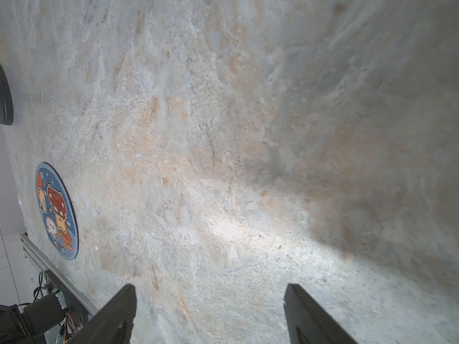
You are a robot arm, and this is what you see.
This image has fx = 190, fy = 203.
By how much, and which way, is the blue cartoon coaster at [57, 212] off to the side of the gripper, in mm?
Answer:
298 mm left.
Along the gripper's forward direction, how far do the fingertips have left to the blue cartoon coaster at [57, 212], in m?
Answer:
Around 0.240 m.
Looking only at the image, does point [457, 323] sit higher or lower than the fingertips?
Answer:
Lower.
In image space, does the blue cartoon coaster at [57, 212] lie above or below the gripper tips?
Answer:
Above.
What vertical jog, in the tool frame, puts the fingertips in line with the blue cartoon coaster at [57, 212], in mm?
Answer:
130 mm down.
